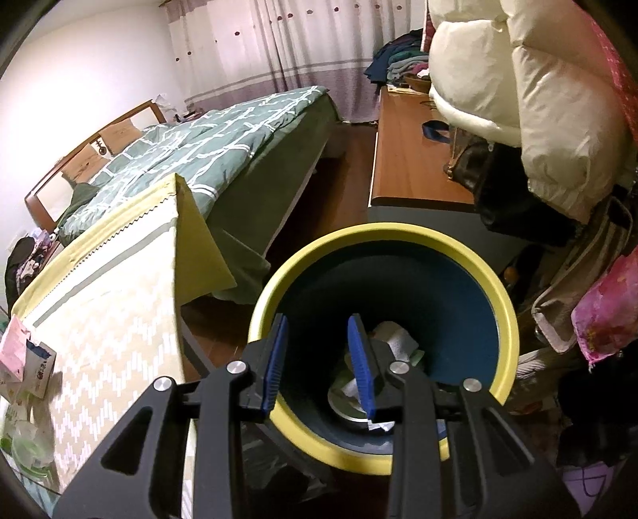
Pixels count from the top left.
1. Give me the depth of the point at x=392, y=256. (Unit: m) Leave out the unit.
0.271
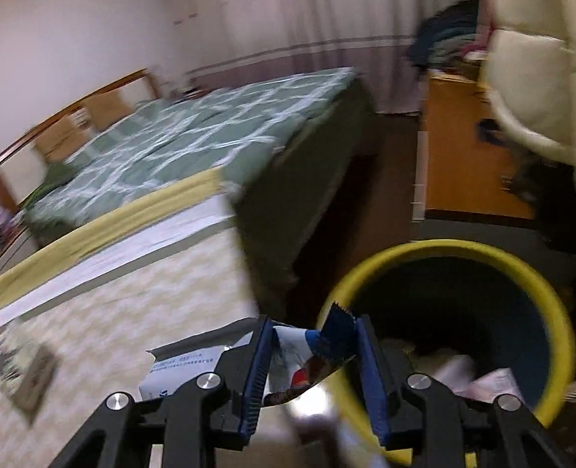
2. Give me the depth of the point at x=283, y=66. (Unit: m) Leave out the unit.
2.821
